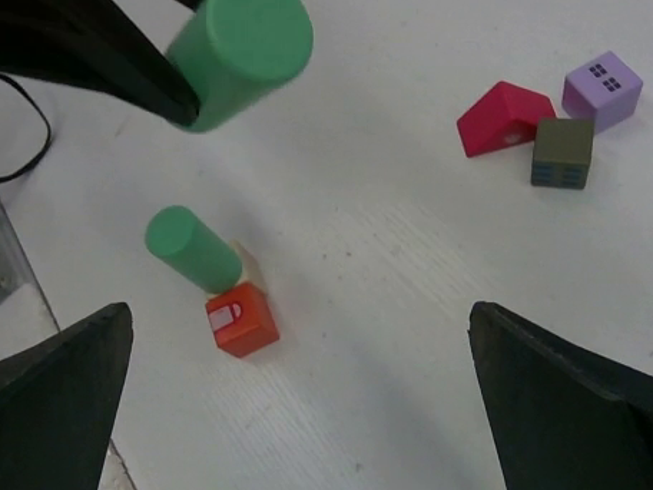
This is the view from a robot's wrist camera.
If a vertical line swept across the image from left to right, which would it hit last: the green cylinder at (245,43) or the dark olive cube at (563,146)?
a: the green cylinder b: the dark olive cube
b
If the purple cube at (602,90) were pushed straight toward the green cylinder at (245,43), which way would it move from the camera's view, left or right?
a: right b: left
b
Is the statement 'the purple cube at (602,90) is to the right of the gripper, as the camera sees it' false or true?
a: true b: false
a
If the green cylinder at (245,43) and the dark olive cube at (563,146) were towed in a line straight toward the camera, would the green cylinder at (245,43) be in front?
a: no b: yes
b
